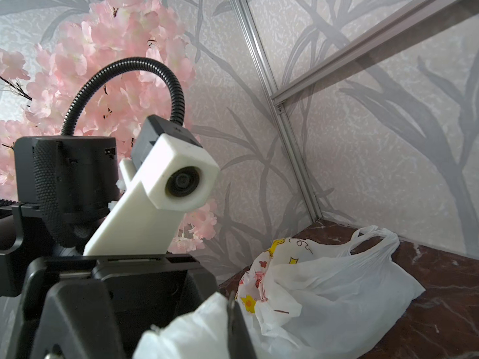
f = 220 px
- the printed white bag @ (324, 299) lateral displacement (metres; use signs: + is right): 0.175
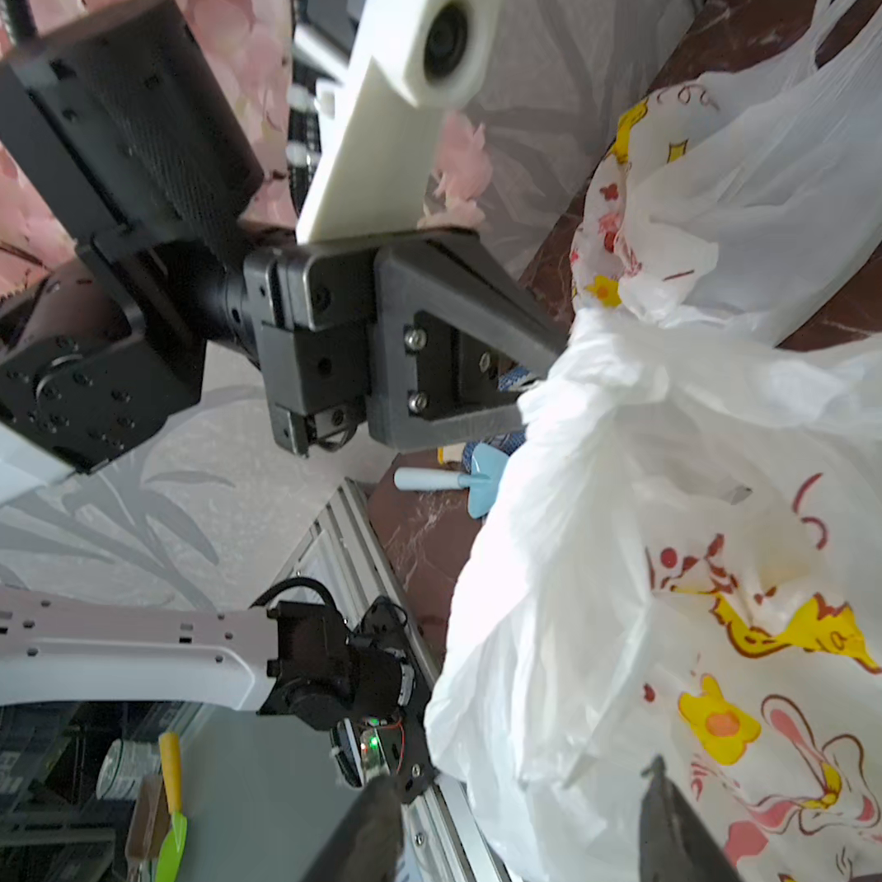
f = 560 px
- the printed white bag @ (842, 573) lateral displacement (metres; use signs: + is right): 0.092
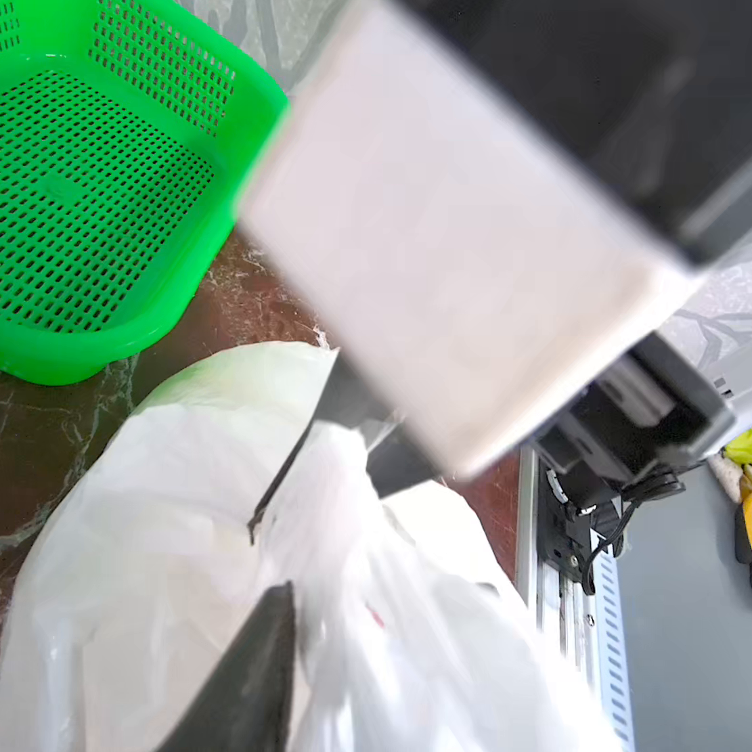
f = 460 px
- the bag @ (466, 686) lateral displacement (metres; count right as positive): 0.013
